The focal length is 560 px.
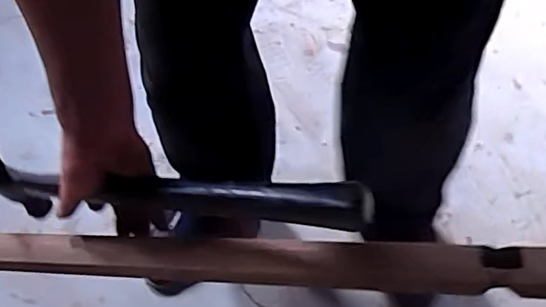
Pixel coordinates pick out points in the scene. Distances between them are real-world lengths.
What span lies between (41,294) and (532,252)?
2.605ft

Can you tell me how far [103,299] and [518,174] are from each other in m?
0.832

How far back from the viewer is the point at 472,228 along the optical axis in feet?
3.584

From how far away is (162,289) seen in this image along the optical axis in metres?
0.962

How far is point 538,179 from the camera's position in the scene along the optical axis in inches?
45.87

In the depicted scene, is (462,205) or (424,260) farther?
(462,205)

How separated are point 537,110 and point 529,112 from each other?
2.0 centimetres

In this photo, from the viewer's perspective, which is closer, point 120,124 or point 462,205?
point 120,124

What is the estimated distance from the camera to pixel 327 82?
1.234 m

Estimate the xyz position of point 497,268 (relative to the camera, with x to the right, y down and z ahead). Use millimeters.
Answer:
(173, 89, 456)

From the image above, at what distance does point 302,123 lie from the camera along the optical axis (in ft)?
3.820

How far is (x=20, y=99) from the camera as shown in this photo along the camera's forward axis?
47.20 inches

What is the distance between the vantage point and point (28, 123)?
3.739ft

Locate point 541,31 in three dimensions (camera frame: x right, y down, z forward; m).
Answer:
(0.597, -0.272, 1.342)

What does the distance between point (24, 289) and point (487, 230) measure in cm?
85.4

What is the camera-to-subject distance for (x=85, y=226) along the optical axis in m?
1.012

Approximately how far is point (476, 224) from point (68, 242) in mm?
805

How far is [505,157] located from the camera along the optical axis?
1186 mm

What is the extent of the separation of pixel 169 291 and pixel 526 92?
0.867 metres

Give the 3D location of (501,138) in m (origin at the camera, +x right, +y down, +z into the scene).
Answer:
(0.464, -0.030, 1.210)
